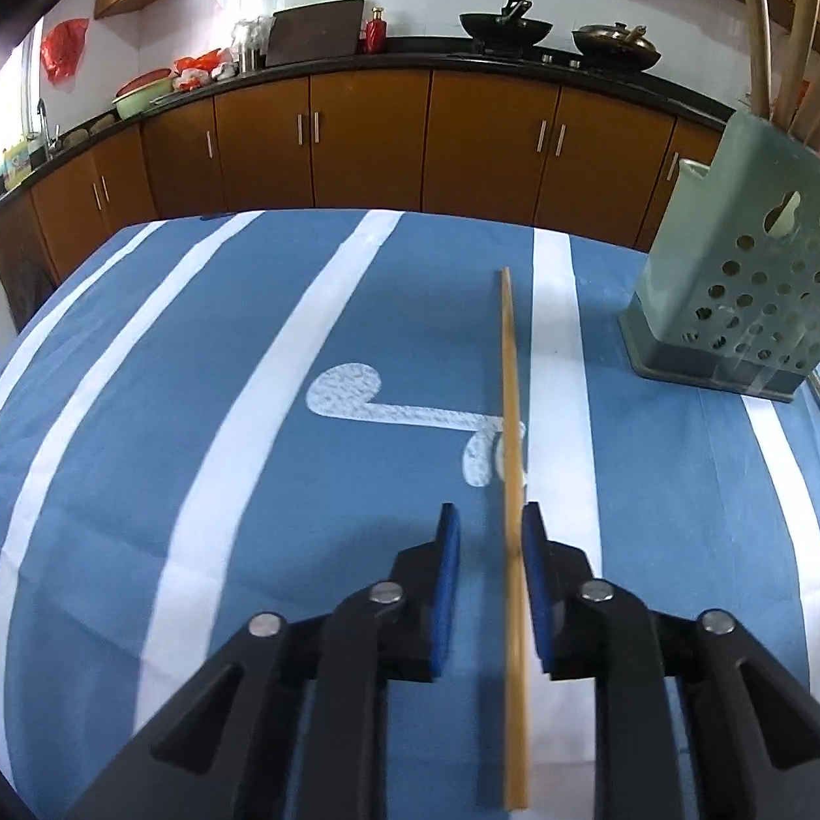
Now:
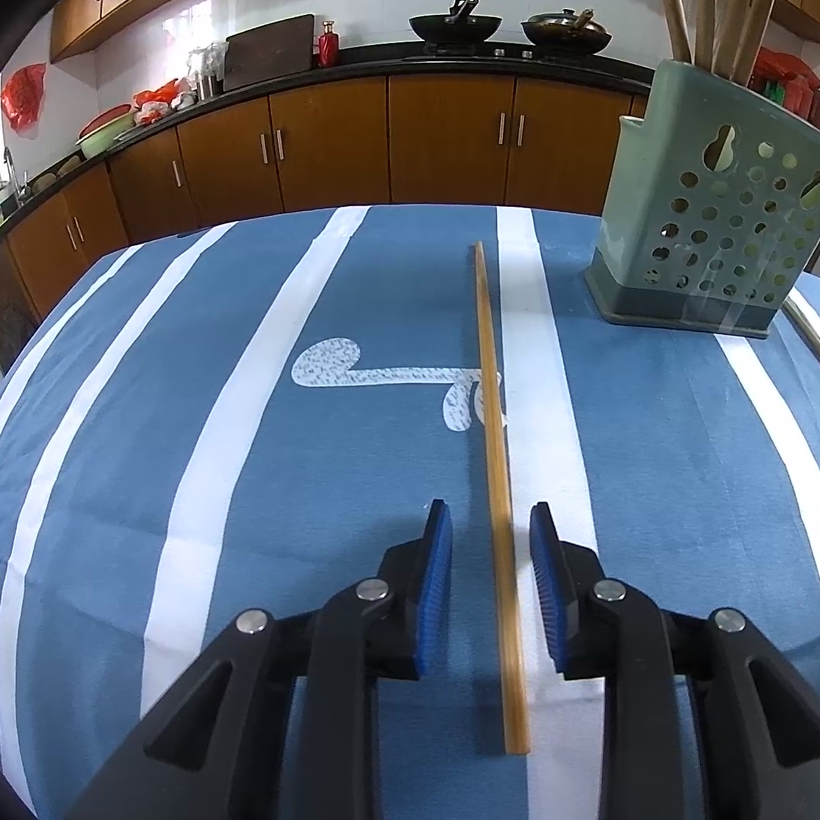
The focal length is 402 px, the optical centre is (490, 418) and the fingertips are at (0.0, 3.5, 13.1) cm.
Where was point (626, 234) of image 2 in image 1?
[671, 288]
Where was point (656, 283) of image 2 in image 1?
[693, 342]
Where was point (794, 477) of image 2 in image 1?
[799, 555]
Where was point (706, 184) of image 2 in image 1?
[761, 249]
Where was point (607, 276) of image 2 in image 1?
[644, 326]
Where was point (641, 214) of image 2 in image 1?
[691, 272]
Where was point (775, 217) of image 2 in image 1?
out of view
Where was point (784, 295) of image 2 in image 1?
[816, 363]
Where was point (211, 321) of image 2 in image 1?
[227, 322]
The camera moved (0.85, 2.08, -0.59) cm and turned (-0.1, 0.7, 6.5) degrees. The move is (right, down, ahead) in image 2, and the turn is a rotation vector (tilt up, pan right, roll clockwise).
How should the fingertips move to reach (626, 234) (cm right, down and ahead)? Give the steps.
Match in image 1: (671, 288)
Lens distortion: too large to triangulate
Estimated depth ≈ 17.9 cm
Right of the camera ≈ 6.9 cm
Down from the camera ≈ -9.3 cm
From the fingertips = (right, down, depth) − fingertips = (6.9, -9.3, 17.9) − (0.0, 3.5, 13.1) = (6.9, -12.8, 4.8) cm
Between the fingers? no
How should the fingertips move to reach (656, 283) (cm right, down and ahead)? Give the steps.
Match in image 1: (693, 342)
Lens distortion: too large to triangulate
Estimated depth ≈ 19.2 cm
Right of the camera ≈ 8.8 cm
Down from the camera ≈ -7.2 cm
From the fingertips = (right, down, depth) − fingertips = (8.8, -7.2, 19.2) − (0.0, 3.5, 13.1) = (8.8, -10.7, 6.1) cm
Between the fingers? no
